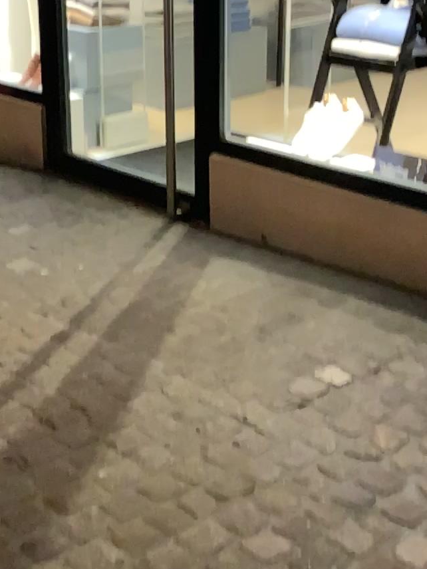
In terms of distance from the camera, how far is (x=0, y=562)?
229cm

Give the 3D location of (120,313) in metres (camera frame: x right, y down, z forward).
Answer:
(-0.31, 0.10, 3.56)

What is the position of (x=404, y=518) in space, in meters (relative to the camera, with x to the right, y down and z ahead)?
(0.41, 0.49, 2.39)

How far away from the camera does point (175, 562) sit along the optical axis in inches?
89.6

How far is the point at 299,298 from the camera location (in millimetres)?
3619

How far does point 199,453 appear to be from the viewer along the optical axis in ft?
8.79

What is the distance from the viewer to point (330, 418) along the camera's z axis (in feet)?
9.27

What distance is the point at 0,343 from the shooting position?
337 centimetres

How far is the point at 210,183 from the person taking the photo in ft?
13.7

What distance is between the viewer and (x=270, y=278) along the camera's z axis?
12.4ft

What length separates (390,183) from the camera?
359 centimetres
